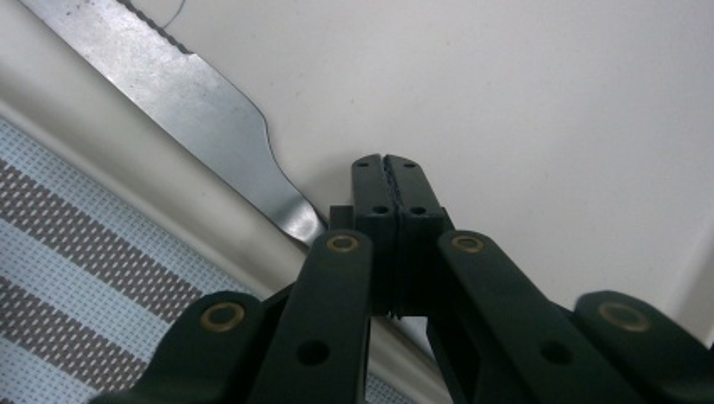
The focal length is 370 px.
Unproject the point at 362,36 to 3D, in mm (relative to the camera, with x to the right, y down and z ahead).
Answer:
(2, -51, 111)

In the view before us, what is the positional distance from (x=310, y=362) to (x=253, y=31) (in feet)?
0.295

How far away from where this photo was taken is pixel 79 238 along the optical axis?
0.306 feet

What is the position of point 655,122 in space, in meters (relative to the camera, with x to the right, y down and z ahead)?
(0.117, -0.032, 0.142)

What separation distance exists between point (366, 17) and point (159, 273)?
9.5 centimetres

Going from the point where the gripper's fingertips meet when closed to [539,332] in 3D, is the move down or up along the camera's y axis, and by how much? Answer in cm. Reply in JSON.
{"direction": "down", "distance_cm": 1.7}

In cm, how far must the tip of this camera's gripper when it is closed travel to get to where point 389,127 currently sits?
2.5

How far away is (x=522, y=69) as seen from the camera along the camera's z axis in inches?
4.97

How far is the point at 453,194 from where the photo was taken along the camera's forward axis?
0.118 metres

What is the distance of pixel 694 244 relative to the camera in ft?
0.473

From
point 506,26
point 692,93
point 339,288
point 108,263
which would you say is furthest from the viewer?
point 692,93

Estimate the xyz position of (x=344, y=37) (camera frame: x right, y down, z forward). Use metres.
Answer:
(-0.004, -0.049, 0.109)

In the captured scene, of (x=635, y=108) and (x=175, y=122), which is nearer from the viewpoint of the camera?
(x=175, y=122)

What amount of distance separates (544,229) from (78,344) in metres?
0.143

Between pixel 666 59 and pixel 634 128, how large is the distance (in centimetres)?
3.4

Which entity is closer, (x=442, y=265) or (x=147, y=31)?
(x=442, y=265)

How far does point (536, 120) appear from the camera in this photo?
12.7cm

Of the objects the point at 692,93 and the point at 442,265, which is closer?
the point at 442,265

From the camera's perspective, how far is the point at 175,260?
3.89 inches

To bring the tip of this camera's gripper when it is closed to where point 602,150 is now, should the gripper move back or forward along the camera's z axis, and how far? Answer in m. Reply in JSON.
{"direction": "forward", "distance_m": 0.023}

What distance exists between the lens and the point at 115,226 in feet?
0.313

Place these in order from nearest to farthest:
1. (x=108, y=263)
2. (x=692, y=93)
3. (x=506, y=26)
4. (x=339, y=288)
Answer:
(x=339, y=288) < (x=108, y=263) < (x=506, y=26) < (x=692, y=93)

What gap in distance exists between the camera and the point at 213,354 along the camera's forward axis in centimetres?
5.1

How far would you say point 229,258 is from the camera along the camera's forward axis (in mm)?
95

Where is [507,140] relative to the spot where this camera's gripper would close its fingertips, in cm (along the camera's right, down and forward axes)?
(4.1, -2.3, 1.2)

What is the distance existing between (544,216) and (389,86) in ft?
0.230

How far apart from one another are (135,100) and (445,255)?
86 millimetres
